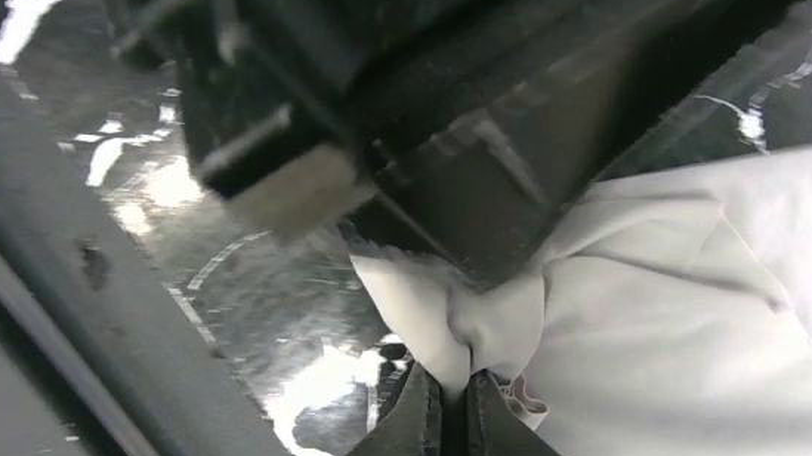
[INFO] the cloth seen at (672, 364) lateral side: right
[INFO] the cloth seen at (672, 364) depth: 15.0 cm
